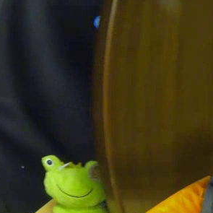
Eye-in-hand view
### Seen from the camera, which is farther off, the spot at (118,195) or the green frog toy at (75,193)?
The green frog toy at (75,193)

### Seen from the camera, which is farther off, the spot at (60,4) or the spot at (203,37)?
The spot at (60,4)

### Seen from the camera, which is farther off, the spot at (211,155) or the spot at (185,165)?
The spot at (185,165)

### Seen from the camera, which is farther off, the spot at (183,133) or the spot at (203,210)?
The spot at (183,133)

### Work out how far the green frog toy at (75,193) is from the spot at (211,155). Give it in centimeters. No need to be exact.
36 centimetres

